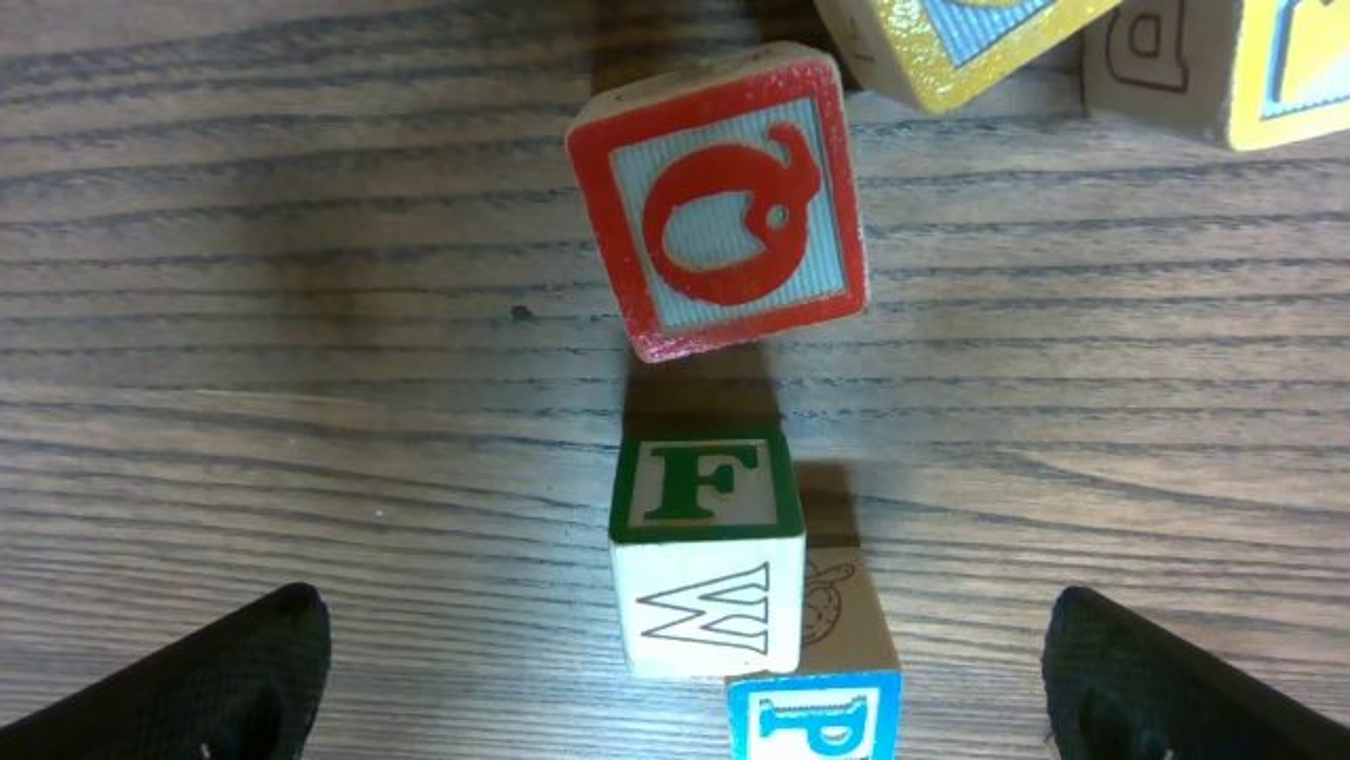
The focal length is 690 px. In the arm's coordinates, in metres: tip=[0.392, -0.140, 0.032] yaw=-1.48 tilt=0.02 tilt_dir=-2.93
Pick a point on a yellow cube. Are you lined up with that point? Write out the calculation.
Yellow cube: at (931, 51)
Where the gripper would land: (671, 577)
Error right in the picture ~ 0.026 m
Error up in the picture ~ 0.072 m
Picture right, in the arm's axes = (cos(yaw), sin(yaw)) = (cos(-1.48), sin(-1.48)) = (0.091, -0.996)
Picture up, in the arm's axes = (-sin(yaw), cos(yaw)) = (0.996, 0.091)
Move = error right * picture right + error up * picture up = 0.026 * (0.091, -0.996) + 0.072 * (0.996, 0.091) = (0.074, -0.019) m
New position = tip + move = (0.392, -0.140) + (0.074, -0.019) = (0.466, -0.159) m
Distance to move = sqrt(0.074**2 + (-0.019)**2) = 0.076 m
Lined up (within 0.02 m)? 0.076 >= 0.02, so no
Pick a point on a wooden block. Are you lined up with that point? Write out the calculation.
Wooden block: at (705, 146)
Where the gripper would land: (671, 577)
Error right in the picture ~ 0.004 m
Error up in the picture ~ 0.063 m
Picture right, in the arm's axes = (cos(yaw), sin(yaw)) = (cos(-1.48), sin(-1.48)) = (0.091, -0.996)
Picture up, in the arm's axes = (-sin(yaw), cos(yaw)) = (0.996, 0.091)
Move = error right * picture right + error up * picture up = 0.004 * (0.091, -0.996) + 0.063 * (0.996, 0.091) = (0.063, 0.002) m
New position = tip + move = (0.392, -0.140) + (0.063, 0.002) = (0.455, -0.138) m
Distance to move = sqrt(0.063**2 + 0.002**2) = 0.063 m
Lined up (within 0.02 m)? 0.063 >= 0.02, so no
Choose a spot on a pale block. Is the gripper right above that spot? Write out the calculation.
Pale block: at (817, 710)
Where the gripper would land: (671, 577)
Error right in the picture ~ 0.026 m
Error up in the picture ~ -0.032 m
Picture right, in the arm's axes = (cos(yaw), sin(yaw)) = (cos(-1.48), sin(-1.48)) = (0.091, -0.996)
Picture up, in the arm's axes = (-sin(yaw), cos(yaw)) = (0.996, 0.091)
Move = error right * picture right + error up * picture up = 0.026 * (0.091, -0.996) + (-0.032) * (0.996, 0.091) = (-0.030, -0.029) m
New position = tip + move = (0.392, -0.140) + (-0.030, -0.029) = (0.362, -0.169) m
Distance to move = sqrt((-0.030)**2 + (-0.029)**2) = 0.042 m
Lined up (within 0.02 m)? 0.042 >= 0.02, so no
